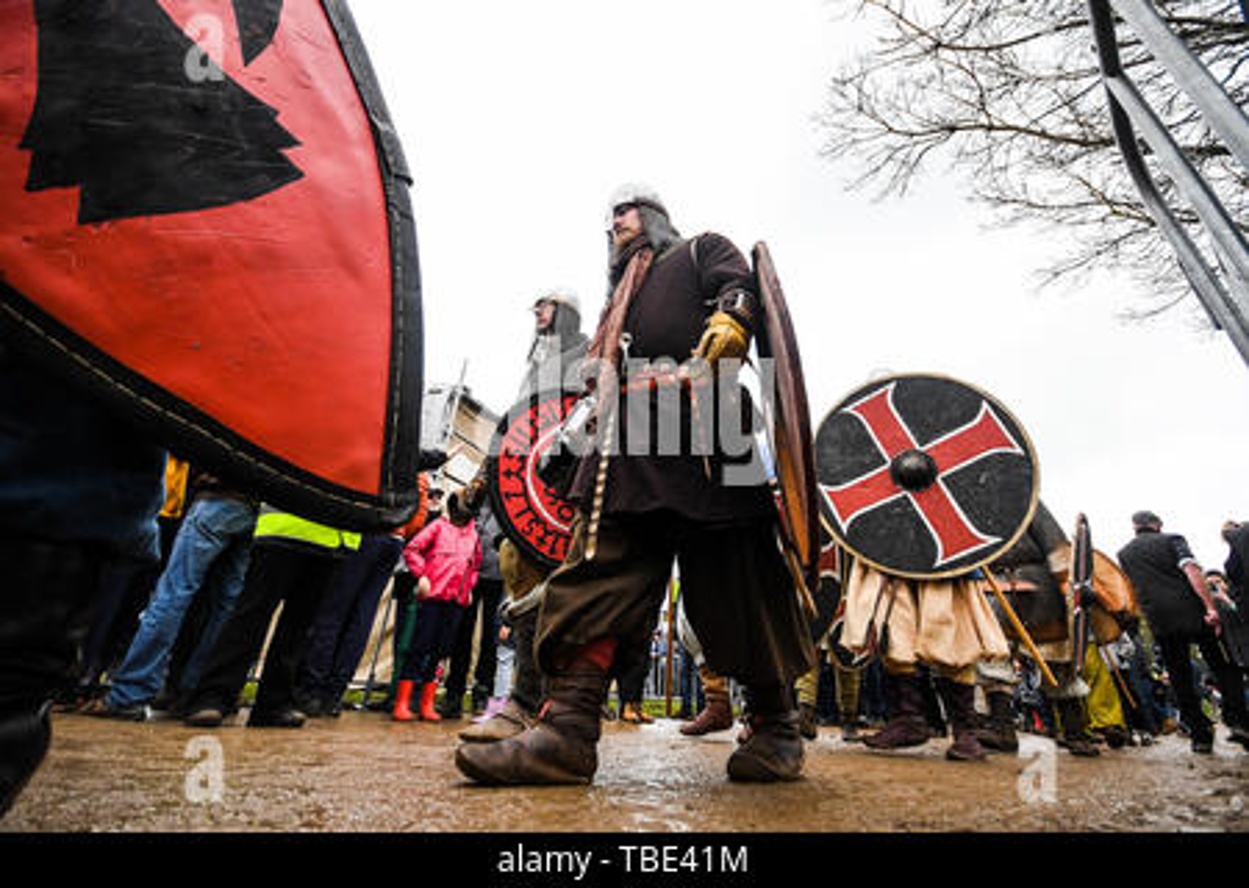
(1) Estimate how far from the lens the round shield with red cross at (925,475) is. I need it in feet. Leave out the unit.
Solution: 9.4
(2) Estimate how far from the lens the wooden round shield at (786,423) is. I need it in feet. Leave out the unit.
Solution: 5.9
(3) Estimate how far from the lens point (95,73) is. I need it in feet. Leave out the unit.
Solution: 3.3
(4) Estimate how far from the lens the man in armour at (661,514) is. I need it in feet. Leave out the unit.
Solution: 6.1
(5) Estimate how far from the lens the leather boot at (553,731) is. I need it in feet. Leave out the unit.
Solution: 5.4
